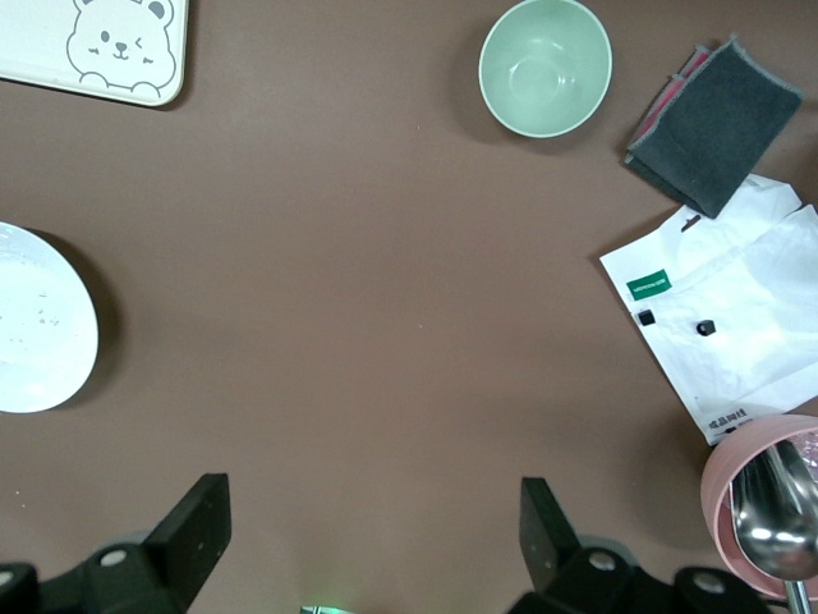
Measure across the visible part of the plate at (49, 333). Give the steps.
True span ≈ 19.2 cm
Edge pixels: (49, 244), (49, 407)
Span in the image = 407 - 244 = 163 px
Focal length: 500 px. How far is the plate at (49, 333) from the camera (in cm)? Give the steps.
Depth = focal length × true span / span in the image = 500 × 19.2 / 163 = 58.9 cm
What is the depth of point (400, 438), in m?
0.598
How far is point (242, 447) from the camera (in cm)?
61.2
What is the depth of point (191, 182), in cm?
54.3
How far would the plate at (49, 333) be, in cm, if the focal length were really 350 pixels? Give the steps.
Depth = focal length × true span / span in the image = 350 × 19.2 / 163 = 41.2 cm
